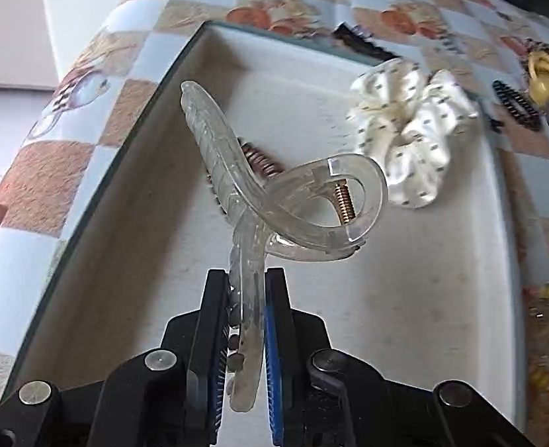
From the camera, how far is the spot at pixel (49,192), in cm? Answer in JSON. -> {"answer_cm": 20.5}
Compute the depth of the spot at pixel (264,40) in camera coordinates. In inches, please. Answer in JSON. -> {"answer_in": 10.4}
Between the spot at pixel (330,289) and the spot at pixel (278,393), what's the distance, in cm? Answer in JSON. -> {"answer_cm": 12.5}
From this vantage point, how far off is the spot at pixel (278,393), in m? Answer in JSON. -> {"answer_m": 0.078}
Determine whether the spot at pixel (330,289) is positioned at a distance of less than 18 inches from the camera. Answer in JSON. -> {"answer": true}
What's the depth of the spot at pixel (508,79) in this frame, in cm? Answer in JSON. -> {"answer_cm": 37.3}
